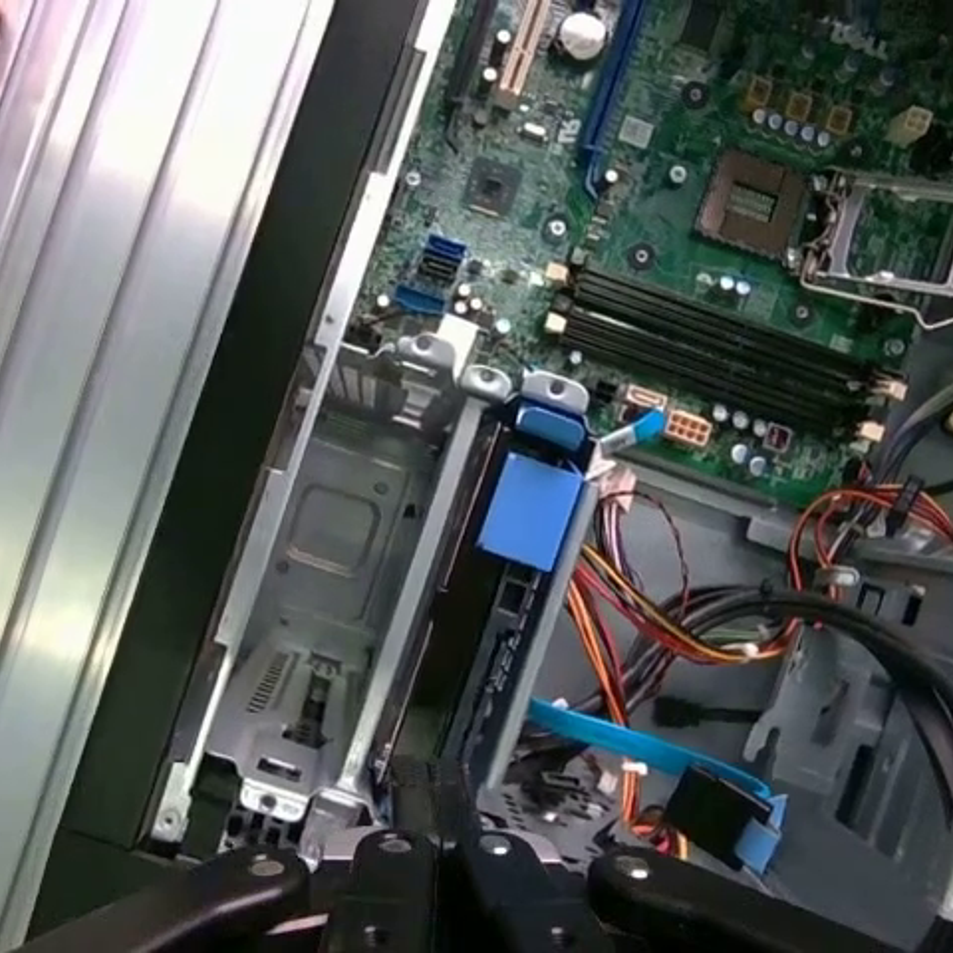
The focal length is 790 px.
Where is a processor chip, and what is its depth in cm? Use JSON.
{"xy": [755, 203], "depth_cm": 34.0}
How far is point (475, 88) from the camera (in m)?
0.337
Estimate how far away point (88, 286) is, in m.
0.358
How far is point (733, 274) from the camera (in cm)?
33.9
